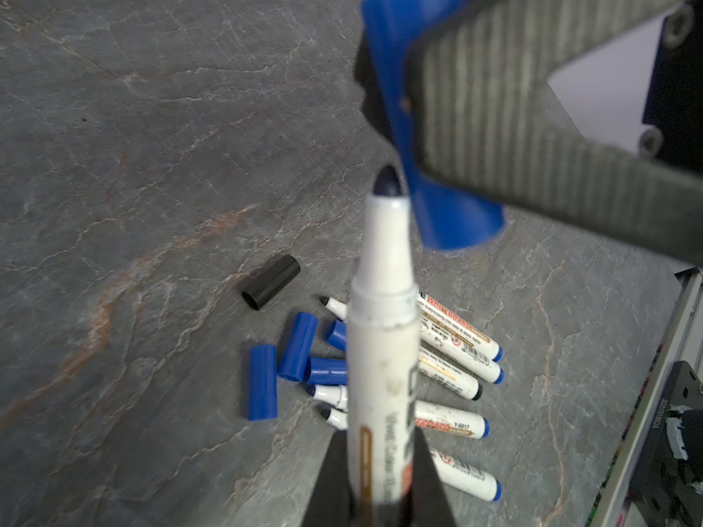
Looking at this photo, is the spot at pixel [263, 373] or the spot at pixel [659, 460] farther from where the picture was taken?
The spot at pixel [659, 460].

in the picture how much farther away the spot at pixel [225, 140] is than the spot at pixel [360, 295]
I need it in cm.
16.8 centimeters.

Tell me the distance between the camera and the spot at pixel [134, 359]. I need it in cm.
16.3 centimeters.

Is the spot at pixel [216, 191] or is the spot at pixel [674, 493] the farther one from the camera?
The spot at pixel [674, 493].

